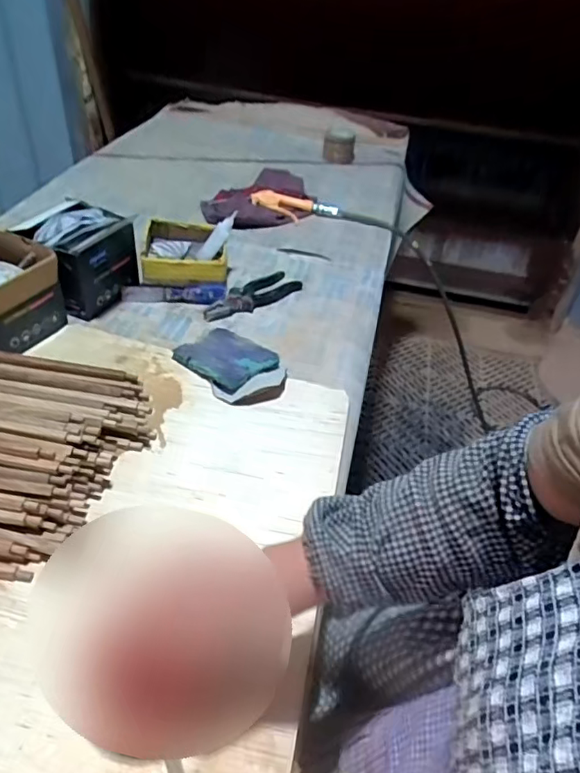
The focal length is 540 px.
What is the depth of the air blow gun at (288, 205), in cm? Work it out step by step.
Edges: (250, 196), (337, 216)
True size across the view ~ 19.5 cm
Size in the image = sqrt((337 - 250)**2 + (216 - 196)**2) = 89 px
Distance from the camera = focal length * true size / size in the image = 540 * 19.5 / 89 = 118.3 cm
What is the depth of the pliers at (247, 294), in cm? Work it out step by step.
Edges: (204, 318), (301, 282)
True size across the view ~ 17.5 cm
Size in the image = sqrt((301 - 204)**2 + (318 - 282)**2) = 103 px
Distance from the camera = focal length * true size / size in the image = 540 * 17.5 / 103 = 91.7 cm
